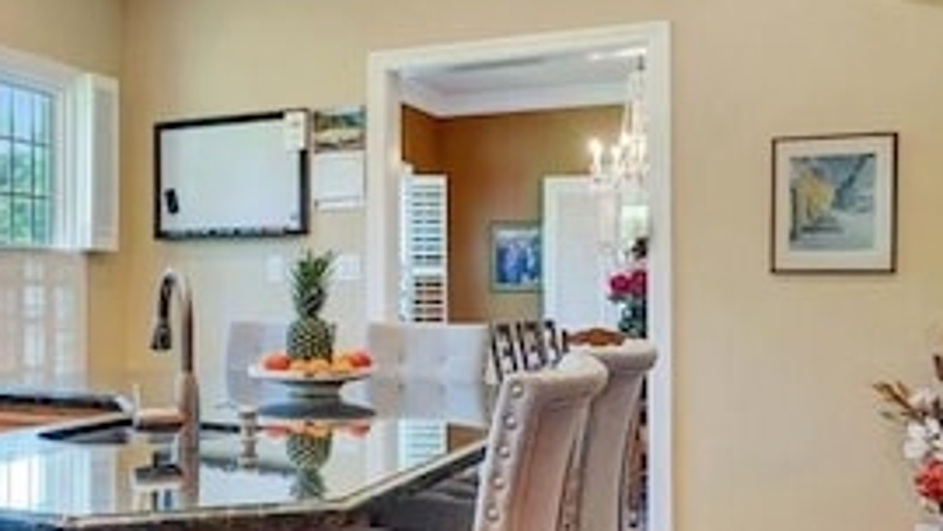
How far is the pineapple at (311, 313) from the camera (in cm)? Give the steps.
Opposite edges: (311, 250), (310, 362)
True span ≈ 28.8 cm
Apparent span = √((311 - 310)² + (362 - 250)²) = 112 px
Focal length ≈ 1050 px
Distance from the camera = focal length · true span / apparent span = 1050 · 28.8 / 112 = 270.0 cm
